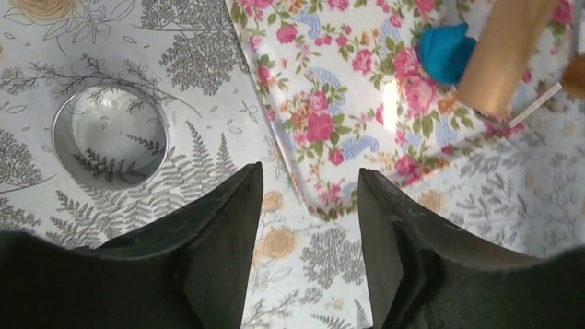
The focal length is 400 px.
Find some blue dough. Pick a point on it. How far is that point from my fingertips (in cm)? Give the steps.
Where the fingertips would meet: at (306, 178), depth ≈ 14.9 cm
Blue dough: at (447, 46), depth ≈ 31.9 cm
Ahead = object depth − fingertip depth = 31.9 − 14.9 = 17.0 cm
Right of the fingertips ≈ 11.1 cm
Down from the fingertips ≈ -8.5 cm
Total distance = √(ahead² + right² + down²) = √(17.0² + 11.1² + (-8.5)²) = 22.0 cm
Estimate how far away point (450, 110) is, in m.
0.362
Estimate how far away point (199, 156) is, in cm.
30.7
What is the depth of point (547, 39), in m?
0.376
